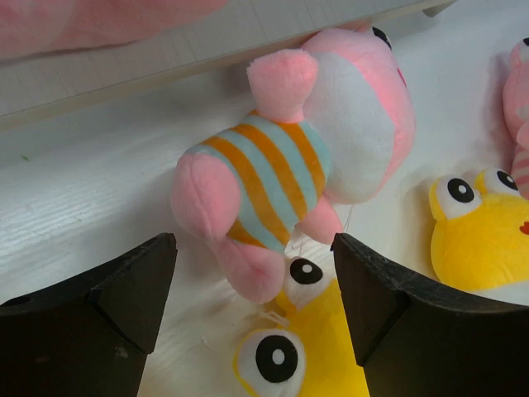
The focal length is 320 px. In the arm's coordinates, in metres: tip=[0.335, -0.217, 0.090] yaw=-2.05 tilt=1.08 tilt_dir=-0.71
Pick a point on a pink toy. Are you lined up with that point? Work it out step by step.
Pink toy: at (34, 25)
Where the gripper would land if it went straight down: (235, 240)
Error right in the picture ≈ -0.081 m
Error up in the picture ≈ 0.060 m
Picture right, in the arm's axes = (cos(yaw), sin(yaw)) = (cos(-2.05), sin(-2.05)) = (-0.461, -0.887)
Picture up, in the arm's axes = (-sin(yaw), cos(yaw)) = (0.887, -0.461)
Move = error right × picture right + error up × picture up = -0.081 × (-0.461, -0.887) + 0.060 × (0.887, -0.461) = (0.091, 0.044) m
Goal = tip + move = (0.335, -0.217) + (0.091, 0.044) = (0.426, -0.173) m
Distance to move = √(0.091² + 0.044²) = 0.101 m
Lined up (within 0.02 m)? 0.101 ≥ 0.02, so no
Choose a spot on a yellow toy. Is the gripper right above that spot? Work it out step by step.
Yellow toy: at (480, 240)
Where the gripper would land if it went straight down: (235, 240)
Error right in the picture ≈ 0.199 m
Error up in the picture ≈ 0.001 m
Picture right, in the arm's axes = (cos(yaw), sin(yaw)) = (cos(-2.05), sin(-2.05)) = (-0.461, -0.887)
Picture up, in the arm's axes = (-sin(yaw), cos(yaw)) = (0.887, -0.461)
Move = error right × picture right + error up × picture up = 0.199 × (-0.461, -0.887) + 0.001 × (0.887, -0.461) = (-0.091, -0.177) m
Goal = tip + move = (0.335, -0.217) + (-0.091, -0.177) = (0.244, -0.394) m
Distance to move = √((-0.091)² + (-0.177)²) = 0.199 m
Lined up (within 0.02 m)? 0.199 ≥ 0.02, so no
